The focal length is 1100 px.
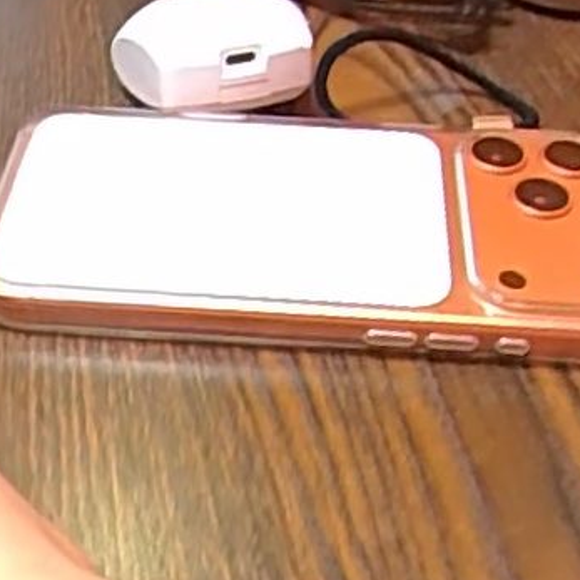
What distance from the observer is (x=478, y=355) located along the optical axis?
0.26 m

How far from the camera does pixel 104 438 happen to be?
23.9 cm

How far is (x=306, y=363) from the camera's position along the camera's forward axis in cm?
26.4

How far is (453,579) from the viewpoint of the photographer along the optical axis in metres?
0.22

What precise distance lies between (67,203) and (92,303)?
0.06 meters

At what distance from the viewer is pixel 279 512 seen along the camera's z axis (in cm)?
22.7

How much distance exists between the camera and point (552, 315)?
0.26 meters

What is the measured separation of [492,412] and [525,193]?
66 mm

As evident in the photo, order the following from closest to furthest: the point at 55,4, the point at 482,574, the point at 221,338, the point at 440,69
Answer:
the point at 482,574 → the point at 221,338 → the point at 440,69 → the point at 55,4

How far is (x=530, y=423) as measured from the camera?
0.818 feet

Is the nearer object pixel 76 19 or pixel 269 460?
pixel 269 460

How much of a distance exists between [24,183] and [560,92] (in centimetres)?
16.8

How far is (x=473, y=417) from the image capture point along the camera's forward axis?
0.822ft

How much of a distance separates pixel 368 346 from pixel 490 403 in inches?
1.22

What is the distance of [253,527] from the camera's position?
0.738ft

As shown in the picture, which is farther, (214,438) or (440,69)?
(440,69)

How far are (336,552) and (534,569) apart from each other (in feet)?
0.13

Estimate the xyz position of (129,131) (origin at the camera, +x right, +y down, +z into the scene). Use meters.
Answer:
(-0.045, -0.045, 0.312)

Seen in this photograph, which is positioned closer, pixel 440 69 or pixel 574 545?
pixel 574 545

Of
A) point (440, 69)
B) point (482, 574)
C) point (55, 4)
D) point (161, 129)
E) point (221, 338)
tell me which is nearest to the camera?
point (482, 574)

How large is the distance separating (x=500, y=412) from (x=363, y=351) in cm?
3.5

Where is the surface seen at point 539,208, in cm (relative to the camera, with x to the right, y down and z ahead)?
(6.3, -2.1, 28.6)

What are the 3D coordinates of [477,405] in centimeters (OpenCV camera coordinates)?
(4.3, 2.6, 25.4)
